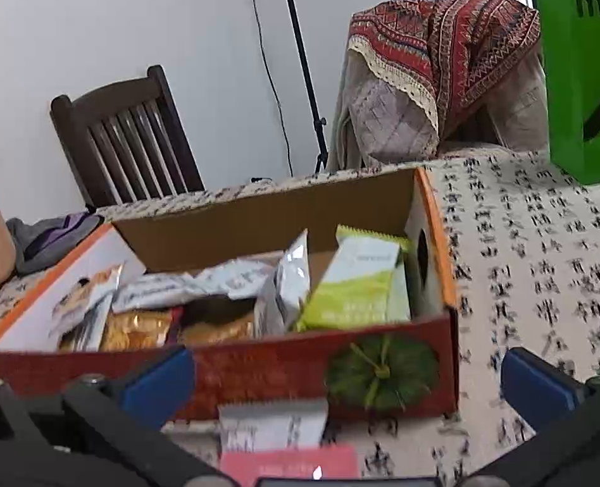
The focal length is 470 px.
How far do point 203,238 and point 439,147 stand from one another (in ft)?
2.556

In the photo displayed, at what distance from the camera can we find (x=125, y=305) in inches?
13.41

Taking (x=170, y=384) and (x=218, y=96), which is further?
(x=218, y=96)

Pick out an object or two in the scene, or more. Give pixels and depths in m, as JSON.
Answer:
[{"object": "pink packet", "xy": [288, 465], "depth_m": 0.204}, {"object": "white packet", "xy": [273, 425], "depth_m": 0.231}]

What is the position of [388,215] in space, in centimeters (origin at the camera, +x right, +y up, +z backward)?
(8.1, 2.6, -42.5)

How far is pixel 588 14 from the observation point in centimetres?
36.6

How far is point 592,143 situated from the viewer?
1.397 ft

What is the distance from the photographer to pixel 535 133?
1.067m

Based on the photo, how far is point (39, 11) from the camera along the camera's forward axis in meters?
0.822

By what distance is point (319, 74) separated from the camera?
1.702 metres

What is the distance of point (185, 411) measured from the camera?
0.862 feet

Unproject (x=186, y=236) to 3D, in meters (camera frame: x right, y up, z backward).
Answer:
(-0.116, 0.007, -0.472)

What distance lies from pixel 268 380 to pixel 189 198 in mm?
543

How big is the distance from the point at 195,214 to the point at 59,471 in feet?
1.358

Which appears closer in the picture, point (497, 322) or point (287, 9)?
point (497, 322)

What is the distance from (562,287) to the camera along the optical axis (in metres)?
0.307

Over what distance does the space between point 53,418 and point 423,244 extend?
289mm
